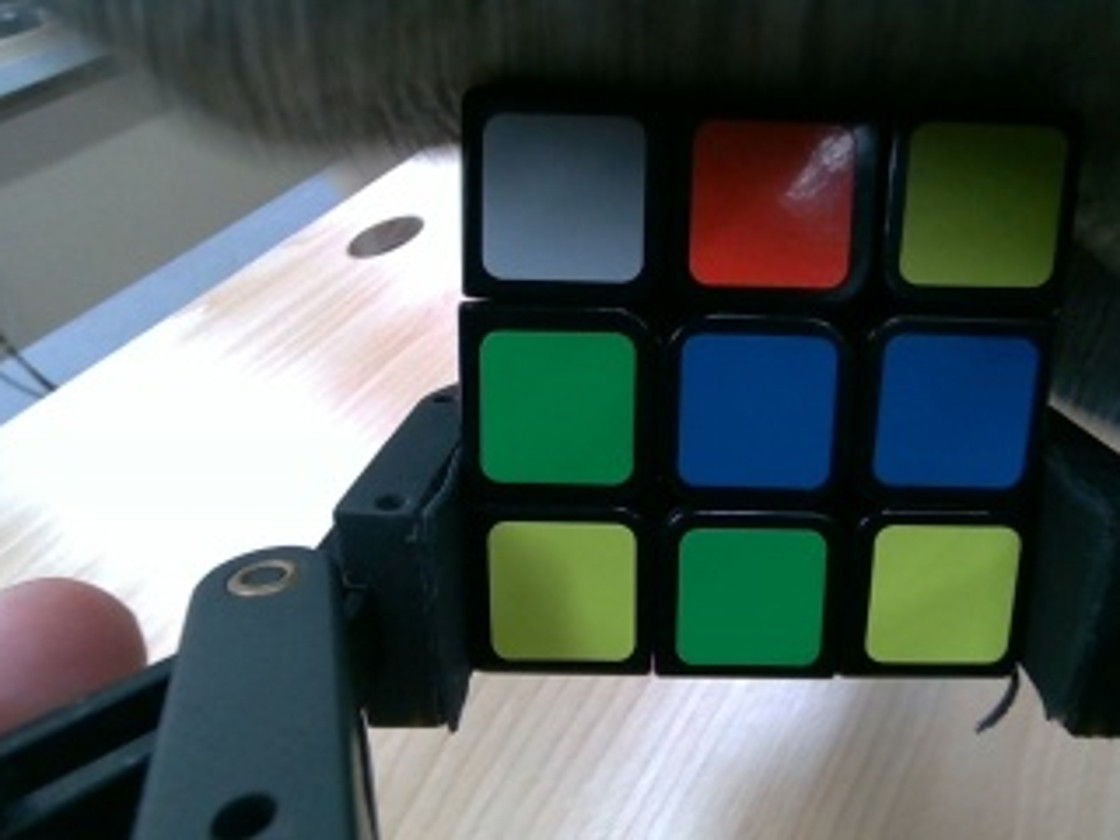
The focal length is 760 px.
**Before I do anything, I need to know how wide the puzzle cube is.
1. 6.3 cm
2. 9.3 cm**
1. 6.3 cm

